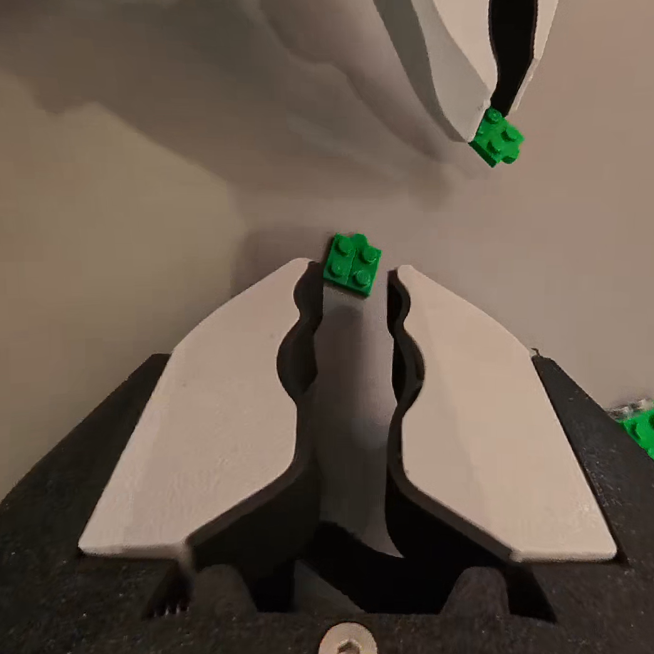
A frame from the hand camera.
Is the plate at x=497, y=137 nearer the camera than the surface at x=550, y=202, or is it the reverse? The plate at x=497, y=137
please estimate depth for the surface at x=479, y=574
No need to be exact. 6 centimeters
what depth is the surface at x=138, y=15 at
No need to be exact. 17 centimeters
From the camera, how far is the surface at x=415, y=478? No need to be exact. 7 centimeters
